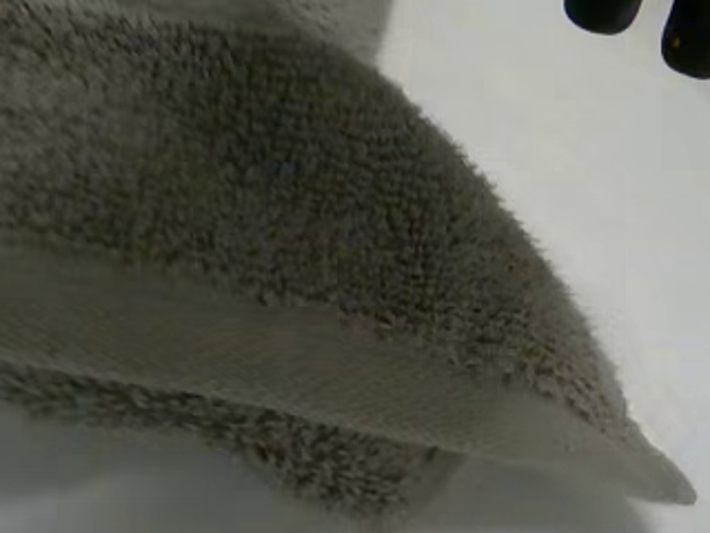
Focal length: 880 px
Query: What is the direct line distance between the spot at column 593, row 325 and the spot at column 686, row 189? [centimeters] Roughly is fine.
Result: 14 centimeters
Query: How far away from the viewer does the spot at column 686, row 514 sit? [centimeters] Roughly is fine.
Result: 22 centimeters
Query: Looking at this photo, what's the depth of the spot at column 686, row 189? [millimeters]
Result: 375 millimeters
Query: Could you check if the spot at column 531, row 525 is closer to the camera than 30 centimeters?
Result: Yes
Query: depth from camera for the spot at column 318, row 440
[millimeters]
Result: 181 millimeters
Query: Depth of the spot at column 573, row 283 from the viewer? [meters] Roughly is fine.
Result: 0.27 meters
